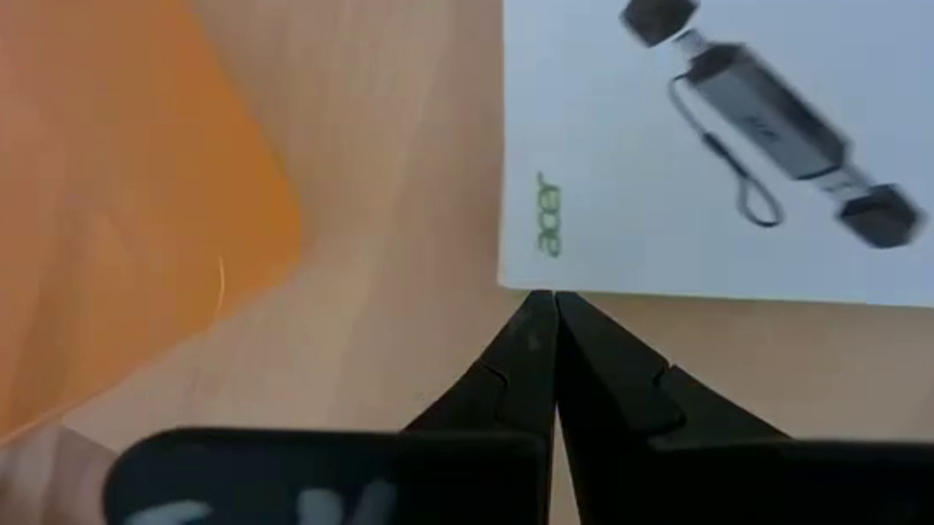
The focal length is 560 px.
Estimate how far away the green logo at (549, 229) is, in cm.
13.0
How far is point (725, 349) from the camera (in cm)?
13.9
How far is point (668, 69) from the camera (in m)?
0.12
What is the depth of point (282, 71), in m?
0.15
